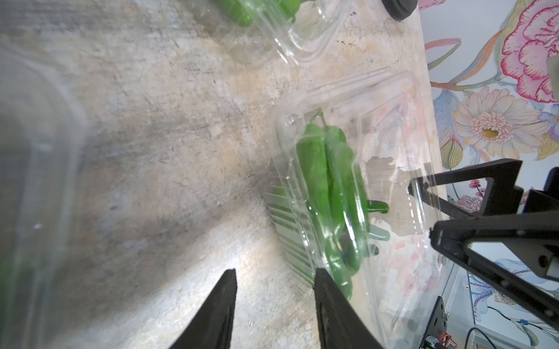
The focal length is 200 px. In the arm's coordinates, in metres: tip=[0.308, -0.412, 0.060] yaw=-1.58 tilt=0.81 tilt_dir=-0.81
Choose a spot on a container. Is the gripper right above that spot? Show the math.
Container: at (251, 41)
Spot straight below the gripper: (236, 254)
Offset right in the image ≈ 0.009 m
Offset up in the image ≈ 0.141 m
Image right, in the arm's axes = (cos(yaw), sin(yaw)) = (cos(-1.58), sin(-1.58)) = (-0.009, -1.000)
Image up, in the arm's axes = (-sin(yaw), cos(yaw)) = (1.000, -0.009)
Move = offset right × image right + offset up × image up = 0.009 × (-0.009, -1.000) + 0.141 × (1.000, -0.009) = (0.141, -0.010) m
Target = tip + move = (0.308, -0.412) + (0.141, -0.010) = (0.449, -0.422) m
Length of the move = √(0.141² + (-0.010)²) = 0.141 m
Lined up (within 0.02 m)? 0.141 ≥ 0.02, so no
